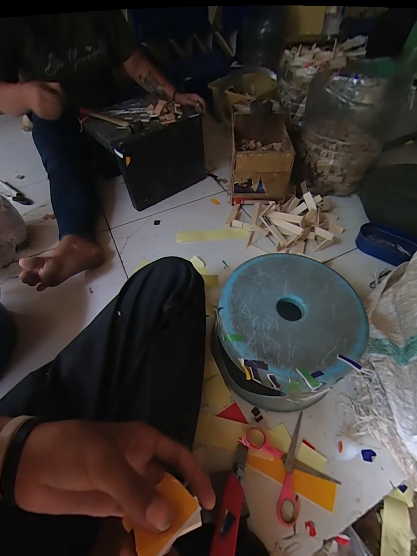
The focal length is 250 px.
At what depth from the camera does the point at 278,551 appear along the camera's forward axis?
1.144ft

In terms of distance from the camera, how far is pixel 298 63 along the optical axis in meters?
0.770

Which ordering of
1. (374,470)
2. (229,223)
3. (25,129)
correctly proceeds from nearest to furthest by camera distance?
(374,470) < (229,223) < (25,129)

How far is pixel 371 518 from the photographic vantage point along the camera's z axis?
447 mm

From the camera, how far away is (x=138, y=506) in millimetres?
176

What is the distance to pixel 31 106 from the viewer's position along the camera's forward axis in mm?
686

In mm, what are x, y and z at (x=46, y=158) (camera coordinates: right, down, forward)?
(-675, -496, 1035)

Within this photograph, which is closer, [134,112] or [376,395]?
[376,395]

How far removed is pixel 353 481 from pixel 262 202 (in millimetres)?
666

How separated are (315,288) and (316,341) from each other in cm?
9.2

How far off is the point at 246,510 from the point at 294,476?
96 mm

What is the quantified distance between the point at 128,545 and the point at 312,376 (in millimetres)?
254

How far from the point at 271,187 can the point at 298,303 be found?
1.419 feet

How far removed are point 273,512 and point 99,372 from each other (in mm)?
333

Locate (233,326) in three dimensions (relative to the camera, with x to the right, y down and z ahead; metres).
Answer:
(0.037, 0.073, 0.372)

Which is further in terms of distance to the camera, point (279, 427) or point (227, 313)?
point (279, 427)

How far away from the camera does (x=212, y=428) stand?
433 mm

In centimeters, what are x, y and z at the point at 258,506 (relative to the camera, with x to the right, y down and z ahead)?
(7.6, 34.6, 37.6)

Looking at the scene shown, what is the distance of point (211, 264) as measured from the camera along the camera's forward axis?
659 millimetres

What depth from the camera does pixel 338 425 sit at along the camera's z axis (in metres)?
0.435

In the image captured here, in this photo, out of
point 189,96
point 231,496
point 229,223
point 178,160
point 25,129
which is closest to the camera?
point 231,496

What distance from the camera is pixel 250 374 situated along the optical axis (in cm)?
36.1

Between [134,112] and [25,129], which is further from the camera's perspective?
[25,129]
